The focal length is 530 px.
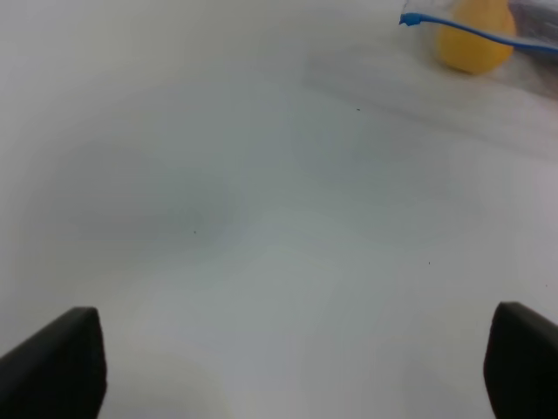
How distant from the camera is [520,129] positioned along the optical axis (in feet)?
1.644

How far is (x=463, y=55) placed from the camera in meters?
0.497

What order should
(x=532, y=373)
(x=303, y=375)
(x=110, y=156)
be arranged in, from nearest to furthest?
(x=532, y=373), (x=303, y=375), (x=110, y=156)

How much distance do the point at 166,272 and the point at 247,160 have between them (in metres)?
0.124

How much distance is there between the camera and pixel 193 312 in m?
0.374

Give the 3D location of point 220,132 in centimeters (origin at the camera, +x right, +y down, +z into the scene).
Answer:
(-5.7, -7.2, 47.4)

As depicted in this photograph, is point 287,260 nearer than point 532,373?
No

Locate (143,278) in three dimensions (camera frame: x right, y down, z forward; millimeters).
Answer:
(-102, 47, 386)

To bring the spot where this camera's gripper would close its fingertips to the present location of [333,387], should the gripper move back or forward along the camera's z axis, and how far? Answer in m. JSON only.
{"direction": "forward", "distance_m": 0.226}

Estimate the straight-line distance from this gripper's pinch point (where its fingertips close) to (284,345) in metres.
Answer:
0.248

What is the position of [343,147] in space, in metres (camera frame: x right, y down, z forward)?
(0.054, -0.058, 0.472)

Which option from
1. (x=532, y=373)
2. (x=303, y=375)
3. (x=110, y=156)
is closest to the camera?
(x=532, y=373)

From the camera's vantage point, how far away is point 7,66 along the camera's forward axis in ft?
1.656

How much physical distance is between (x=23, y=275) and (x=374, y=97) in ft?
1.118

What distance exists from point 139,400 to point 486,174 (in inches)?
13.13

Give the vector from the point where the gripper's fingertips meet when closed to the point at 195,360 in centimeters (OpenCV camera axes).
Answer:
(-6.2, 6.8, 23.0)

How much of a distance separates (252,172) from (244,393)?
0.604 ft

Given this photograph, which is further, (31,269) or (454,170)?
(454,170)

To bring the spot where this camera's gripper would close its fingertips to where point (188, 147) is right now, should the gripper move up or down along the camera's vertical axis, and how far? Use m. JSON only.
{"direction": "up", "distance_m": 0.086}

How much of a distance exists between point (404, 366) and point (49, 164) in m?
0.320

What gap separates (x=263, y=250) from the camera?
0.406 m

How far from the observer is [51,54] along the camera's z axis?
1.699 ft

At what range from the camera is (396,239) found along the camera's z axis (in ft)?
1.375

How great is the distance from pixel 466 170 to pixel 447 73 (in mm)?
127

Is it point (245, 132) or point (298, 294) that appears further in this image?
point (245, 132)

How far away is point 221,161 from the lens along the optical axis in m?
0.454

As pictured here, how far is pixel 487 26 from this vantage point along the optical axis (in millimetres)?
467
